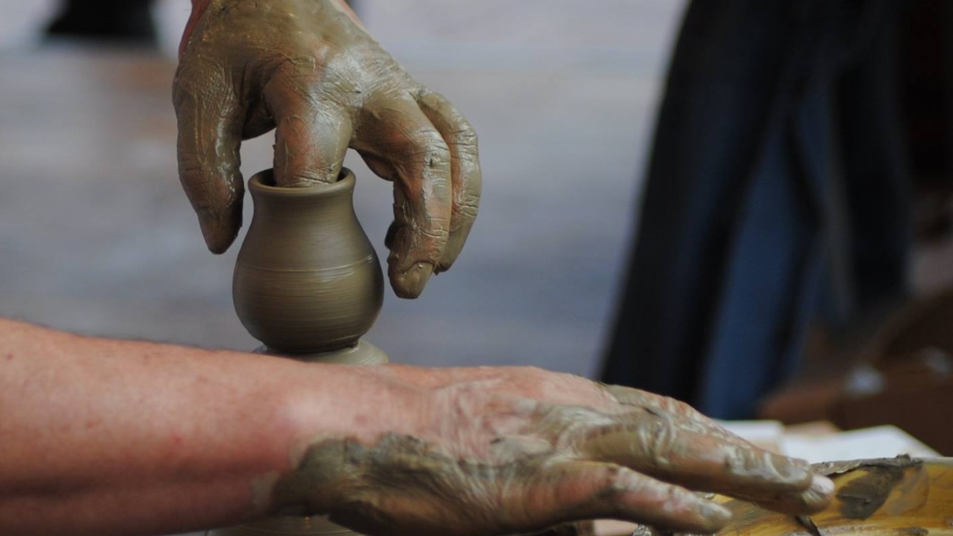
Input: depth from camera for the spot at <316, 43>
(Unit: millimeters) Number only.
Output: 924
Input: Work out how far the spot at <799, 535> is from the camera's viewpoint. (Unit: millimeters) Number only.
Output: 834
Input: ok so the spot at <247, 400> and the small clay vase, which one is further away from the camera in this shot
Output: small clay vase
Input: What's the range from the camera to the spot at <410, 465> in millimeters? Number only.
Output: 738
Input: So how far is the small clay vase at pixel <306, 268> from the spot at <247, 400> in millimeters? Number only.
Output: 139
